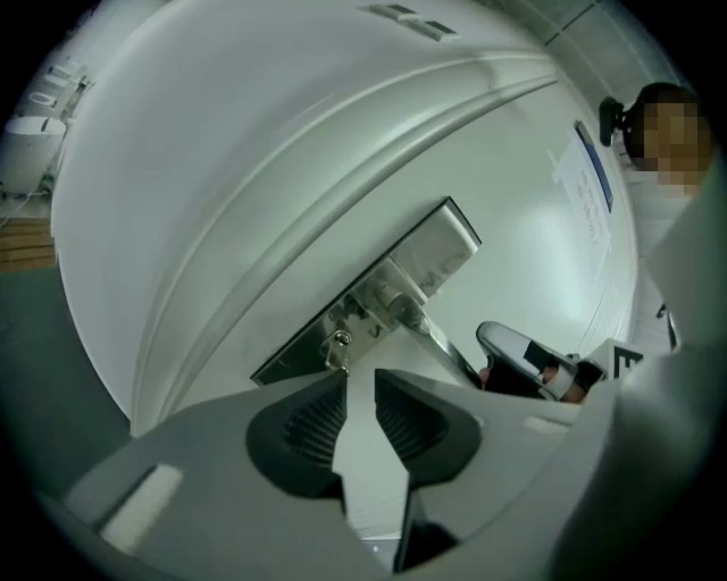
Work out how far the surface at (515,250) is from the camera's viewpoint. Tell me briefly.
178 mm.
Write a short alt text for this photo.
A gripper reaches toward a shiny lock plate on a white door while a person stands at the right.
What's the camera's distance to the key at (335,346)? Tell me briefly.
Roughly 179 mm.
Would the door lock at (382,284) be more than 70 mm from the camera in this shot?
Yes.
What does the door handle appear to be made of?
It appears to be made of shiny, silver-coloured metal.
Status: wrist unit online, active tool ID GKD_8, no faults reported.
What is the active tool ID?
GKD_8
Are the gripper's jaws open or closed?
Open, with a narrow gap
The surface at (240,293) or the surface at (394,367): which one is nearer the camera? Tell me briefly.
Looks like the surface at (240,293).
